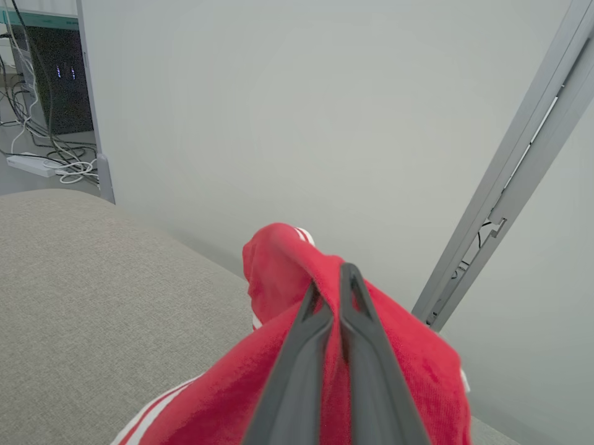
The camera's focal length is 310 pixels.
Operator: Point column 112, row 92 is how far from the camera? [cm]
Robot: 81.1 centimeters.
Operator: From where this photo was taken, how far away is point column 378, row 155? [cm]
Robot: 48.2 centimeters.
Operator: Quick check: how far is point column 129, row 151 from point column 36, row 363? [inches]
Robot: 27.8 inches.
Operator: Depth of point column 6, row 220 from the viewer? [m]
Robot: 0.405 meters.
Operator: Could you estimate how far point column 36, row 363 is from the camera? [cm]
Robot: 26.3 centimeters.
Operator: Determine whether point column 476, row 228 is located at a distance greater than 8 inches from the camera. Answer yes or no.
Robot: Yes.
